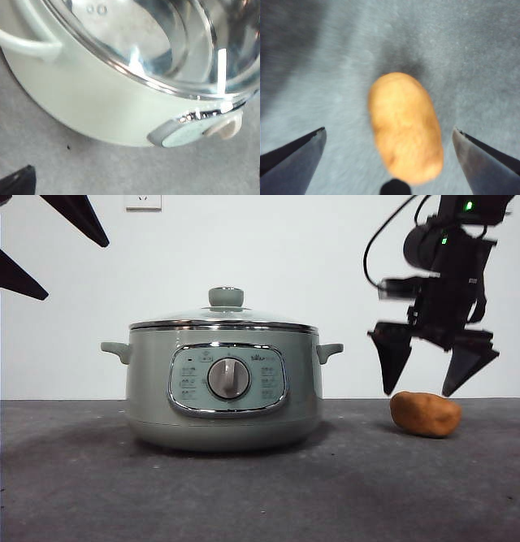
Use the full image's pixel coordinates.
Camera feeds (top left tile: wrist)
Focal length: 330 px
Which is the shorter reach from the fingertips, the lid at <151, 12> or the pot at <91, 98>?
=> pot
